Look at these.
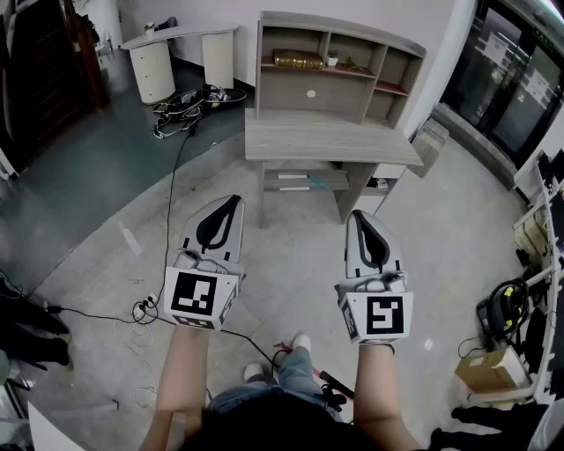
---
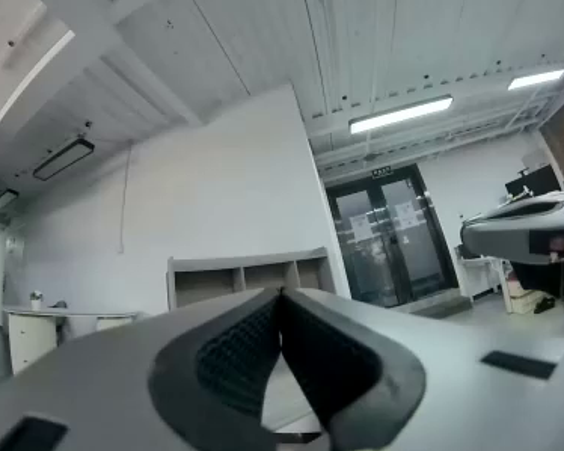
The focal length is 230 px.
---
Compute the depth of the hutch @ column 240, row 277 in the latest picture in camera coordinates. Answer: Somewhere near 103 cm.
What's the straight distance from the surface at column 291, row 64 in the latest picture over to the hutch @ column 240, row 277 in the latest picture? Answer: 173 cm
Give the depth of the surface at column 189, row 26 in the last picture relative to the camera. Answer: About 112 cm from the camera.
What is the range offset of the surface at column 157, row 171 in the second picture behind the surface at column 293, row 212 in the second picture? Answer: Roughly 40 cm.
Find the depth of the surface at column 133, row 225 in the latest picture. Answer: Roughly 193 cm from the viewpoint.
